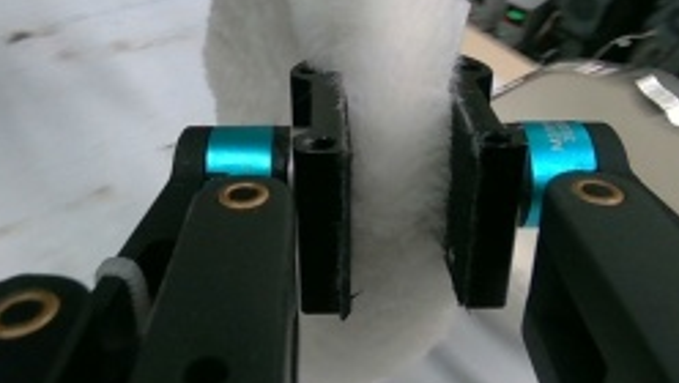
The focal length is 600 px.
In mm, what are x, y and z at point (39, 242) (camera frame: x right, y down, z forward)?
(-148, 25, 297)

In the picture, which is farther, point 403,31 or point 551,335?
point 403,31

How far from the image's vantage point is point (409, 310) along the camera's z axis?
4.76 inches

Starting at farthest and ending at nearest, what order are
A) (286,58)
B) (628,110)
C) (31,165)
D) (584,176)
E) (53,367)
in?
(31,165)
(628,110)
(286,58)
(584,176)
(53,367)

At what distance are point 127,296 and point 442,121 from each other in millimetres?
60

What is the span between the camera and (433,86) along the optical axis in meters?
0.103

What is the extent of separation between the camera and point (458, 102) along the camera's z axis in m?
0.099

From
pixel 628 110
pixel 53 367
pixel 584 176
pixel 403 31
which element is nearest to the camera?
pixel 53 367

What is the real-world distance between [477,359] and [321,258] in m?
0.199

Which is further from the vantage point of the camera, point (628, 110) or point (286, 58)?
point (628, 110)

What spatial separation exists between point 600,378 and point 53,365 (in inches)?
2.29

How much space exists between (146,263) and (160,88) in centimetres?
34.6

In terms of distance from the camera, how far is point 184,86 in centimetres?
40.1

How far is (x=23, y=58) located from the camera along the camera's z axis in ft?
1.318

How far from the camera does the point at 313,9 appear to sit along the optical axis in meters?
0.106

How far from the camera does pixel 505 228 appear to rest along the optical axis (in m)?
0.091

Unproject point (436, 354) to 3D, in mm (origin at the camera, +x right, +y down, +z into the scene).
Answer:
(44, 73, 279)

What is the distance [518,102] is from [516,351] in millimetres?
117

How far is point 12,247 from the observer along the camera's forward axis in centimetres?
29.3

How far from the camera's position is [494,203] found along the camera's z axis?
0.089 metres

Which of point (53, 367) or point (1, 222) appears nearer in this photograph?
point (53, 367)

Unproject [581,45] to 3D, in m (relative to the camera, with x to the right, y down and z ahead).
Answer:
(0.626, -0.378, 1.505)
